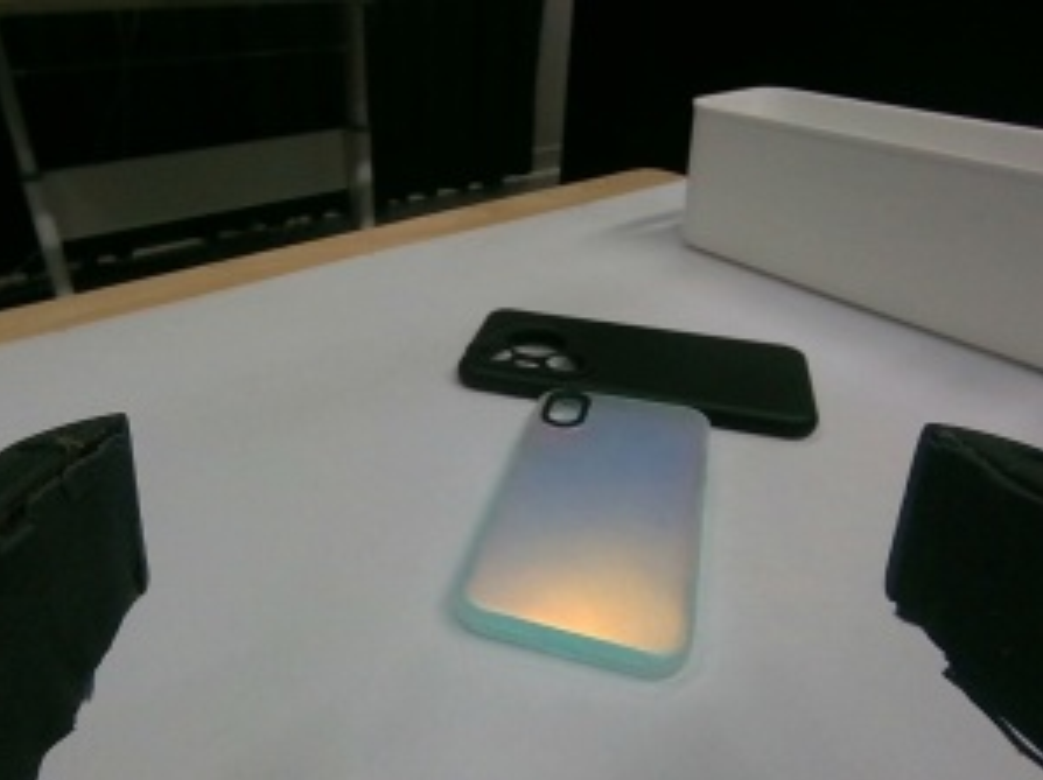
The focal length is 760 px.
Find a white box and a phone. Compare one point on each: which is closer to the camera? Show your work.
White box: at (988, 229), depth: about 37.4 cm
Phone: at (575, 585), depth: about 24.8 cm
Comparison: 24.8 < 37.4
Answer: phone
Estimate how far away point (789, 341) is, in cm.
41.3
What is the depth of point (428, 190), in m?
2.61
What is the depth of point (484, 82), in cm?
255.5
